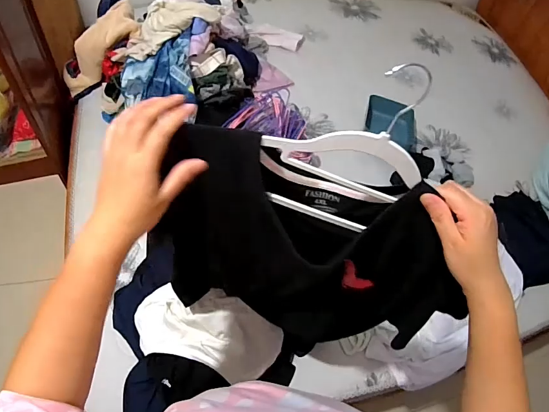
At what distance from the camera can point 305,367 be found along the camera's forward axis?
3.100 ft

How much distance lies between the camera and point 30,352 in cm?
32.5

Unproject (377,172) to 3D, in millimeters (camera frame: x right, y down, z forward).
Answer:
(346, -112, 1300)

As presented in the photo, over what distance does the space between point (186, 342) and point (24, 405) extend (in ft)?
1.903

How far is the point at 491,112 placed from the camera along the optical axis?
157.0 cm

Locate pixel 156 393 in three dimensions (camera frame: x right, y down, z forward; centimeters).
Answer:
(-27.2, 44.9, 84.0)

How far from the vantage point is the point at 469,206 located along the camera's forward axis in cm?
35.3

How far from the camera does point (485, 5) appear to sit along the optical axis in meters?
1.921

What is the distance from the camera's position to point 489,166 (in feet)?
4.440

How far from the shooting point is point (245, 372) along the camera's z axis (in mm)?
861

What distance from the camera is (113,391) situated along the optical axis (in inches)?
33.55

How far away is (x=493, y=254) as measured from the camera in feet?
1.167

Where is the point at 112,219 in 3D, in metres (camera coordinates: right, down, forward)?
(-0.153, 0.012, 0.356)
